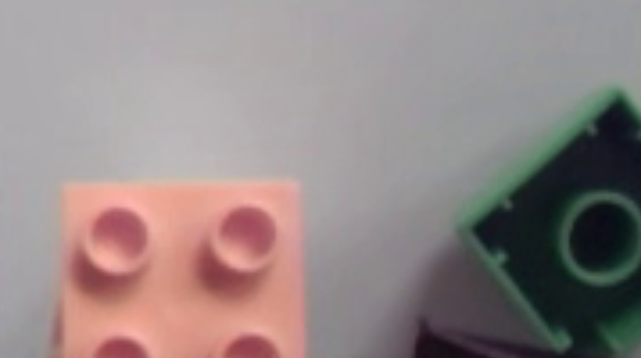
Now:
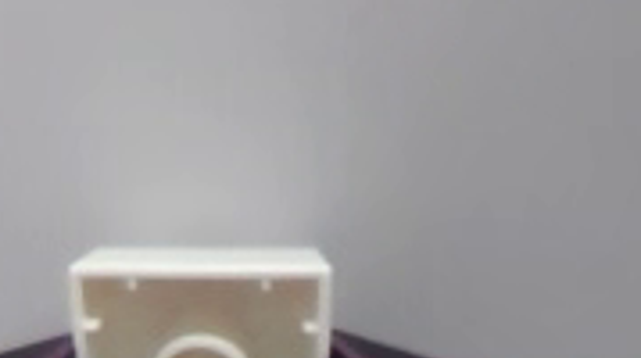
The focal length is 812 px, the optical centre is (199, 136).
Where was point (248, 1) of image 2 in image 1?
[343, 134]
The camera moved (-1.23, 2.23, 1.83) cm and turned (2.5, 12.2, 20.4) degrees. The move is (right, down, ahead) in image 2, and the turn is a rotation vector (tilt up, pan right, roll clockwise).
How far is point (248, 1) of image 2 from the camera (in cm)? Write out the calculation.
Match in image 1: (343, 134)
Lens distortion: small
Corrected for the turn = (343, 134) rotated by (-2.5, -12.2, -20.4) degrees = (169, 150)
Disparity in y = 150 - 1 = 149 px
Pixels from centre = 150 - 136 = 14 px
Depth = (focal length × move down - pixels from centre × move ahead) / disparity = (812 × 2.23 - 14 × 1.83) / 149 = (1810.76 - 25.62) / 149 = 1785.14 / 149 = 12.0 cm
